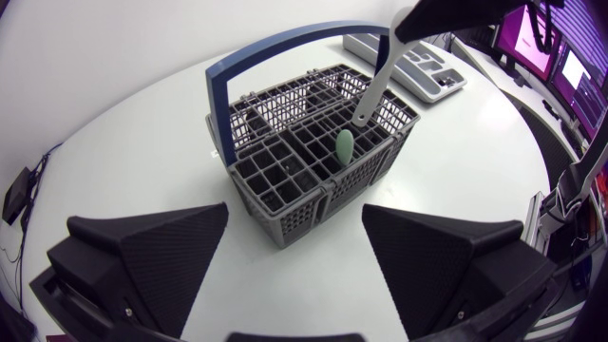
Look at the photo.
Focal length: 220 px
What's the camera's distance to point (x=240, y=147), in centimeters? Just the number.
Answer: 20
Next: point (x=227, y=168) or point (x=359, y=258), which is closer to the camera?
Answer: point (x=227, y=168)
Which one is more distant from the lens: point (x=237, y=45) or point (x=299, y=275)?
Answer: point (x=237, y=45)
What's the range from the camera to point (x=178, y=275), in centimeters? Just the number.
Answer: 7
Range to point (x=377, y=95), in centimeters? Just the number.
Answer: 19
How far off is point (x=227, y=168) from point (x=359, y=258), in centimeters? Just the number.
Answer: 19
